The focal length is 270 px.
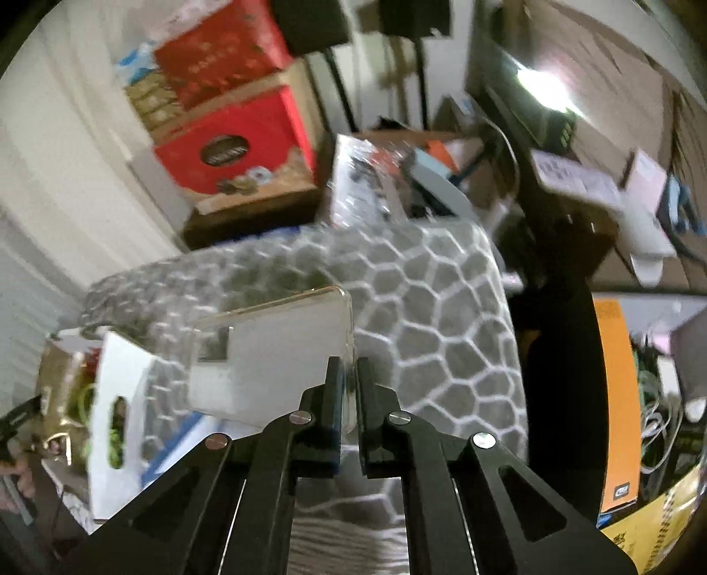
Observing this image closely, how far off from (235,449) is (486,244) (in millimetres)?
229

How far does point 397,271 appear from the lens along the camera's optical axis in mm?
214

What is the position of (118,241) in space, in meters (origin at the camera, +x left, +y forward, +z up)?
(0.484, 0.416, 0.110)

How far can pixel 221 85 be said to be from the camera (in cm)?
41.1

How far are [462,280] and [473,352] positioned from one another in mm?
58

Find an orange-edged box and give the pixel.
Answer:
[619, 398]

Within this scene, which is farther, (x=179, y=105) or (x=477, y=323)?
(x=179, y=105)

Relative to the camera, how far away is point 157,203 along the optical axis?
55.4 centimetres

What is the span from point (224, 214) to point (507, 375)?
0.670 m

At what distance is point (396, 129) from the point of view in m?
0.717

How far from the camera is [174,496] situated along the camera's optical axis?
4.2 centimetres

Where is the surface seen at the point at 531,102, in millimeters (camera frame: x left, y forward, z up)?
(-298, 280, 308)

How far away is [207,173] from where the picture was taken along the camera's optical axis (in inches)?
20.32

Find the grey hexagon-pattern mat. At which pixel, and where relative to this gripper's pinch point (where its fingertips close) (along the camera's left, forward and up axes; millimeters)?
(433,319), offset (-61, 59, 18)

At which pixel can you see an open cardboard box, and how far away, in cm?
(119, 354), 17.4 cm

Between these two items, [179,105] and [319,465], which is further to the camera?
[179,105]

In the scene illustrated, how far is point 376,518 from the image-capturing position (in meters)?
0.126

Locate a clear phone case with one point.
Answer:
(274, 354)

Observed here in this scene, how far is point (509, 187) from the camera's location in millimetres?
432

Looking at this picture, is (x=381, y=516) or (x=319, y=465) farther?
(x=381, y=516)

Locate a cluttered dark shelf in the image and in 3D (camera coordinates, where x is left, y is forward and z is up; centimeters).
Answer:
[575, 230], at (-28.3, 24.3, 7.8)
